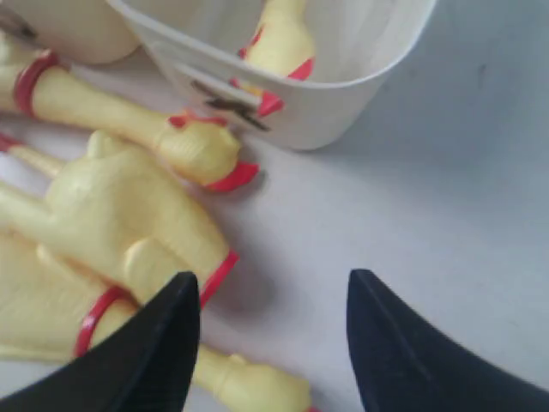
Prompt: If the left and right halves of the photo were swapped, would the whole rubber chicken at (x=113, y=214) end up in the left half?
Response: no

Prompt: If the long-necked rubber chicken at (x=197, y=145) is to end up where the whole rubber chicken at (x=113, y=214) is now, must it go left or right in the camera view?
Response: left

Prompt: If a level laser beam moves downward across the image from its top, which of the whole rubber chicken at (x=113, y=214) or the long-necked rubber chicken at (x=197, y=145) does it cross first?
Response: the long-necked rubber chicken

